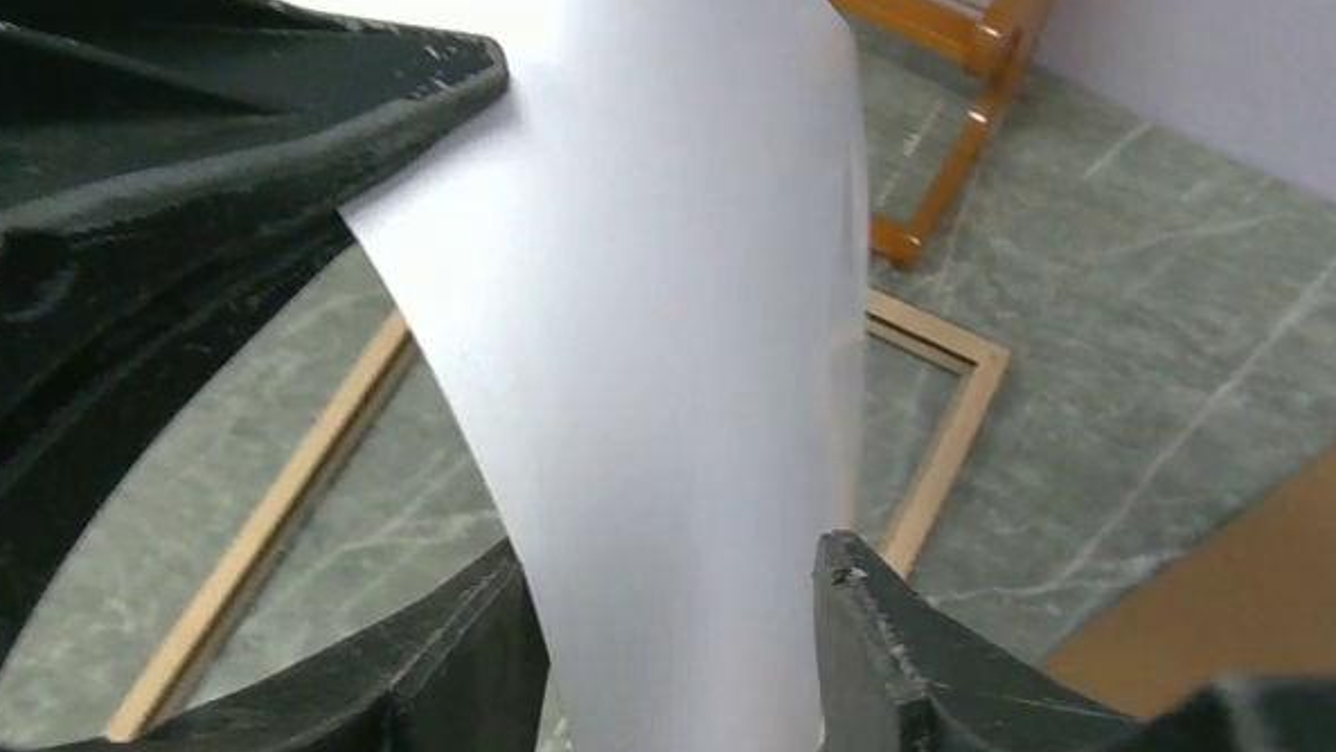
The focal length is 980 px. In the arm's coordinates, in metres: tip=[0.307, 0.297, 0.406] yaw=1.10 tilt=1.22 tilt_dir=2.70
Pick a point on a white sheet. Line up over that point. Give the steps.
White sheet: at (616, 246)
Spot straight below the gripper: (687, 550)
Offset right in the picture ≈ -0.010 m
Offset up in the picture ≈ 0.044 m
Picture right, in the arm's axes = (cos(yaw), sin(yaw)) = (cos(1.10), sin(1.10)) = (0.454, 0.891)
Picture up, in the arm's axes = (-sin(yaw), cos(yaw)) = (-0.891, 0.454)
Move = offset right × picture right + offset up × picture up = -0.010 × (0.454, 0.891) + 0.044 × (-0.891, 0.454) = (-0.044, 0.011) m
Goal = tip + move = (0.307, 0.297) + (-0.044, 0.011) = (0.263, 0.308) m
Length of the move = √((-0.044)² + 0.011²) = 0.045 m
Lined up before the move (within 0.02 m)? 0.045 ≥ 0.02, so no
